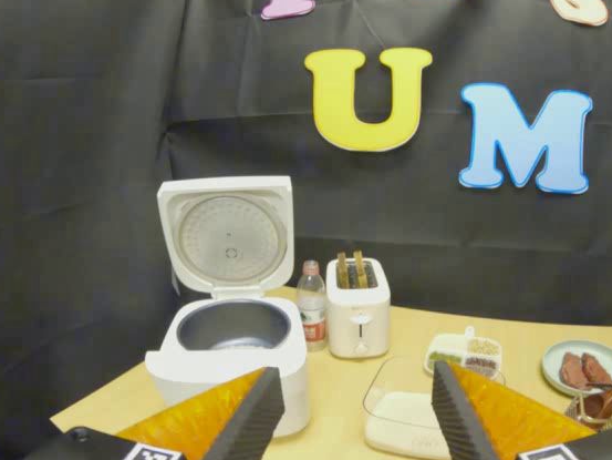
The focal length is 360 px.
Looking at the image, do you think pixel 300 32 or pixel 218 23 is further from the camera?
pixel 218 23

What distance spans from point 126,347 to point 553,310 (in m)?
1.368

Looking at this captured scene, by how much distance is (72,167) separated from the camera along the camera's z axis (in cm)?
84.9

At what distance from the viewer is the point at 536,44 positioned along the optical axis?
0.661 metres

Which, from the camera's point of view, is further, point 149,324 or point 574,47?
point 149,324

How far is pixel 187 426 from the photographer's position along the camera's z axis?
0.098 m

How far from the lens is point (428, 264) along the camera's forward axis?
957 mm

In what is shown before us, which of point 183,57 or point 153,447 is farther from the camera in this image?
point 183,57

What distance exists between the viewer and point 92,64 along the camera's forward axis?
82.2 centimetres

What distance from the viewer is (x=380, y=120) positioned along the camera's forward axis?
90.7 centimetres

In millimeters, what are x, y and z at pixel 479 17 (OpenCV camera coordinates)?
(444, -655, 700)

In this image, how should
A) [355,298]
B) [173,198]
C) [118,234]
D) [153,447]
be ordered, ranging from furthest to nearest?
1. [118,234]
2. [355,298]
3. [173,198]
4. [153,447]

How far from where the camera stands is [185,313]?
66.4 cm

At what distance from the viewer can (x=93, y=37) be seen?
0.788 m

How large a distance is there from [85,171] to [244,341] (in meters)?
0.721

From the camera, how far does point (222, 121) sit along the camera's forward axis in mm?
1088

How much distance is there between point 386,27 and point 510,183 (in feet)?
1.995

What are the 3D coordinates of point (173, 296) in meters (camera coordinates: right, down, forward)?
(-0.501, 0.280, 1.233)

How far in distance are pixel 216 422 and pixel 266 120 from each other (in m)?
1.037

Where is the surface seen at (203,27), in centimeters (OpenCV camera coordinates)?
(-41.3, -82.8, 106.1)

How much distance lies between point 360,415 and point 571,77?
3.396ft

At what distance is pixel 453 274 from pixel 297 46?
0.907 meters

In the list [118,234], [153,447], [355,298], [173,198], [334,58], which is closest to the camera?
[153,447]
